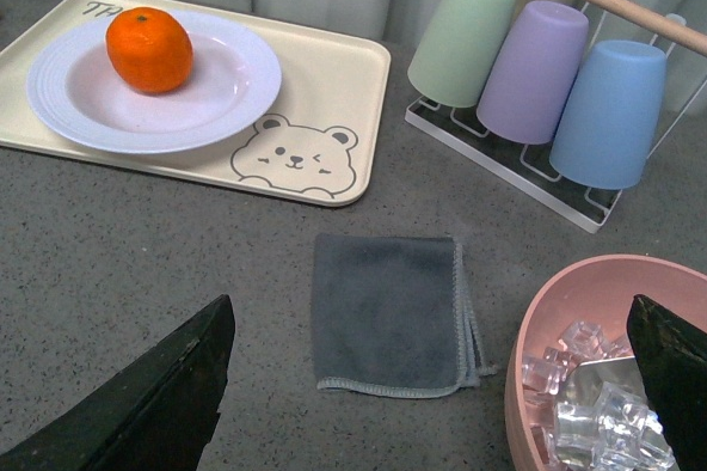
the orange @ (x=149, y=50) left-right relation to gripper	left
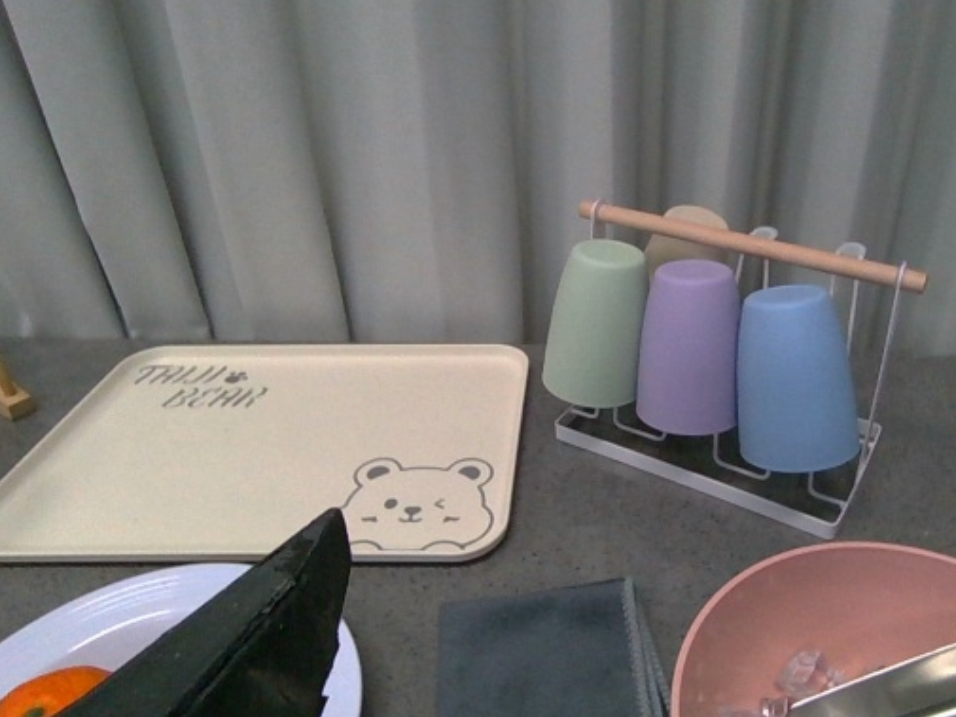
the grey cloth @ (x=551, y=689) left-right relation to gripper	left
